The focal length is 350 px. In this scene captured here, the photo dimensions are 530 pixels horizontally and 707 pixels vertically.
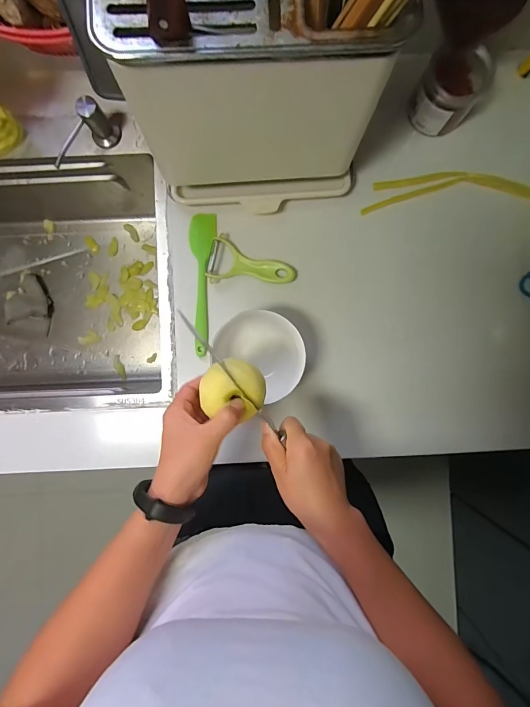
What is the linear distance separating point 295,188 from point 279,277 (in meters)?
0.127

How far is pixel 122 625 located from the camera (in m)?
0.314

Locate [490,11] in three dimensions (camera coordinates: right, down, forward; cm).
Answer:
(27.2, -41.3, 42.6)

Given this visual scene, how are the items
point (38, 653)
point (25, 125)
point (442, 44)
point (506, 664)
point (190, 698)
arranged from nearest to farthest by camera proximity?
1. point (190, 698)
2. point (38, 653)
3. point (442, 44)
4. point (25, 125)
5. point (506, 664)

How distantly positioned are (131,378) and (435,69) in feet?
2.363

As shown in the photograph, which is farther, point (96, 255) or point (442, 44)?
point (96, 255)

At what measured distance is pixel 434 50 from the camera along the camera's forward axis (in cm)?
47.0

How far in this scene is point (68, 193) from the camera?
69.7cm

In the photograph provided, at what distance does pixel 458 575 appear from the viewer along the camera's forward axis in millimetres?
1204

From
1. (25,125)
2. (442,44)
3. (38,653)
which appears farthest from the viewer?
(25,125)

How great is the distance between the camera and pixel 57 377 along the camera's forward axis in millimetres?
733

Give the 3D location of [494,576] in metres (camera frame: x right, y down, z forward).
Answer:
(0.699, 0.682, 1.080)

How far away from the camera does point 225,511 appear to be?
42.5 centimetres

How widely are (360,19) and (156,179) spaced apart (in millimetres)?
346

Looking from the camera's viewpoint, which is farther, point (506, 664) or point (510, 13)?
point (506, 664)

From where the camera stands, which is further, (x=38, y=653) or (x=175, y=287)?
(x=175, y=287)

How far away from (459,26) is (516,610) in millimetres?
1357

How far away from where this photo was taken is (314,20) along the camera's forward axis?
1.011 feet

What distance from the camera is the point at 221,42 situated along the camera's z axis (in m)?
0.287

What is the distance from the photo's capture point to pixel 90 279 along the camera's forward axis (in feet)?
2.452

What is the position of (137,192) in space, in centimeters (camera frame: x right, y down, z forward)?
(-25.9, -32.6, 71.5)

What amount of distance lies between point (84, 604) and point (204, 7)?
0.519 m

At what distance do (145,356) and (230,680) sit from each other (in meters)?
0.619
